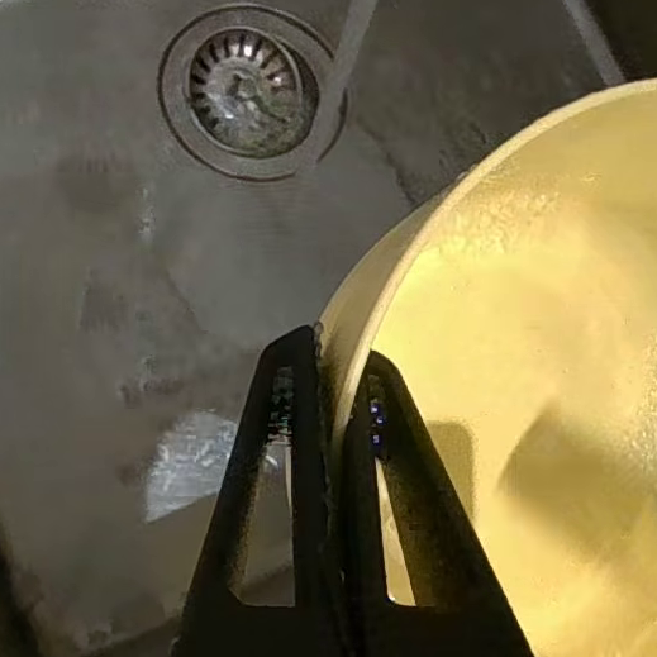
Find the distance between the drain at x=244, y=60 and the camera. 20.2 inches
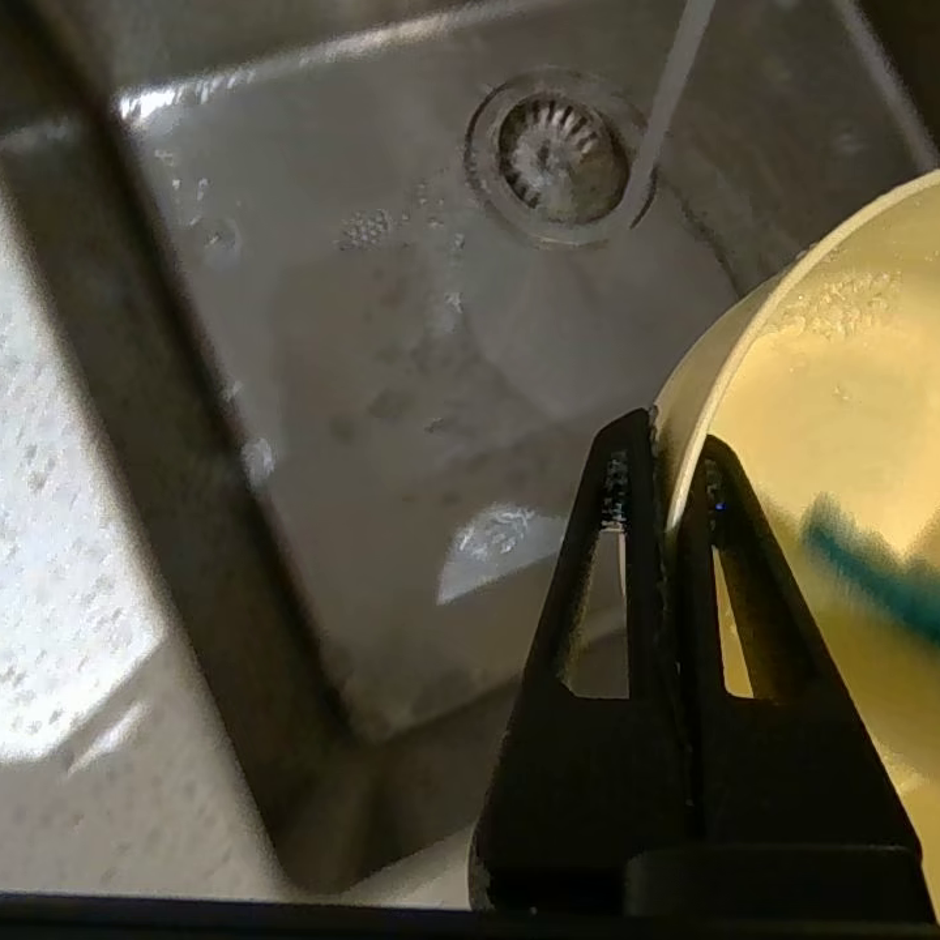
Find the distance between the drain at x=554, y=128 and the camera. 20.5 inches
